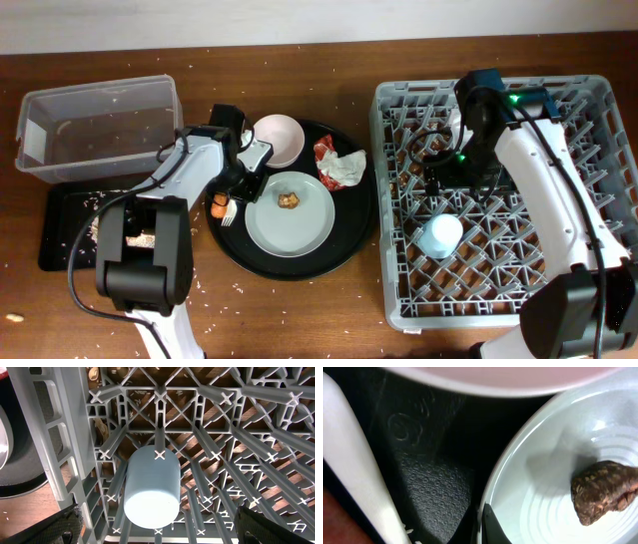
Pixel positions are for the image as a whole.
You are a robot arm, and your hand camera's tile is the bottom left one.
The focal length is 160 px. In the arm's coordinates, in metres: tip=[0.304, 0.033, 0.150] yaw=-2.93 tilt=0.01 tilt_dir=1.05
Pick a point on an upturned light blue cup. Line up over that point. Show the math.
Upturned light blue cup: at (151, 485)
Going straight down, the gripper lands at: (157, 435)
Offset right in the picture ~ -0.005 m
Offset up in the picture ~ -0.022 m
Picture right, in the arm's axes = (cos(yaw), sin(yaw)) = (cos(-2.93), sin(-2.93)) = (-0.978, -0.210)
Picture up, in the arm's axes = (-sin(yaw), cos(yaw)) = (0.210, -0.978)
Move = offset right * picture right + offset up * picture up = -0.005 * (-0.978, -0.210) + (-0.022) * (0.210, -0.978) = (0.000, 0.023) m
Target = tip + move = (0.304, 0.033) + (0.000, 0.023) = (0.304, 0.056) m
Distance to move = sqrt(0.000**2 + 0.023**2) = 0.023 m
Lined up to begin with (within 0.02 m)? 0.023 >= 0.02, so no
